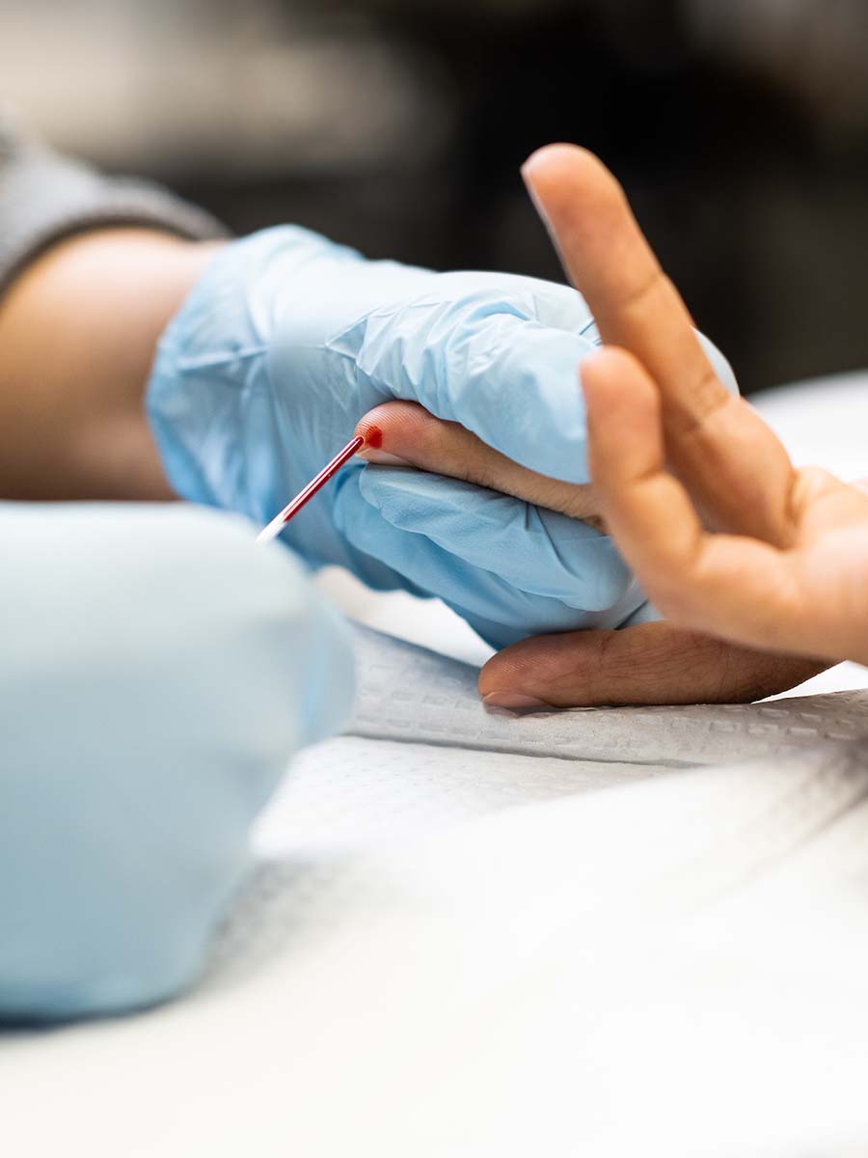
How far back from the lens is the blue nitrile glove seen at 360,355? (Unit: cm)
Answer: 39.2 cm
